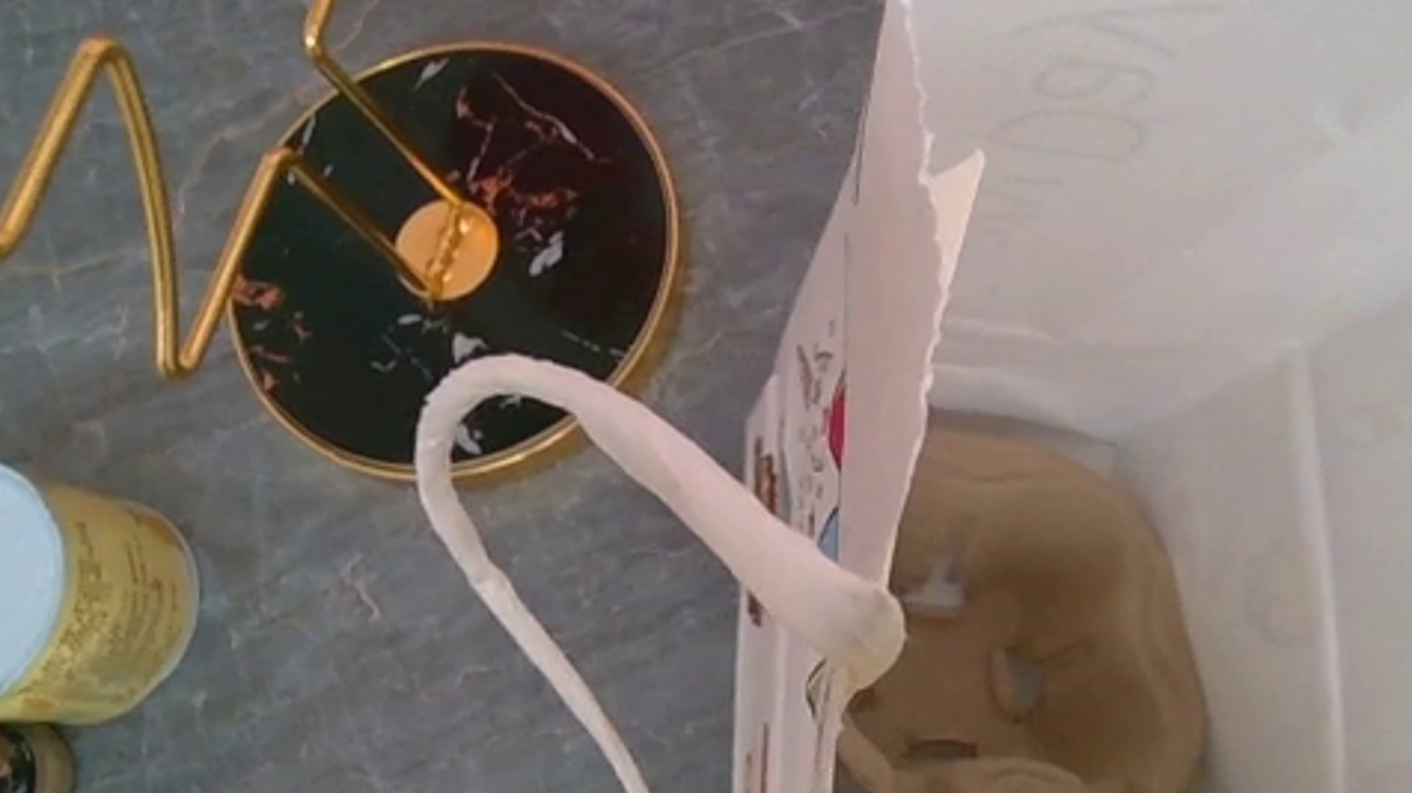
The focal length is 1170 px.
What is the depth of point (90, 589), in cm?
33.7
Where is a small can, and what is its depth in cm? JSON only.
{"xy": [43, 598], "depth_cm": 32.7}
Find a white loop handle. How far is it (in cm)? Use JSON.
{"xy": [842, 613], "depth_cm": 8.9}
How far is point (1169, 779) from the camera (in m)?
0.281
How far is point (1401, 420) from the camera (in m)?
0.221
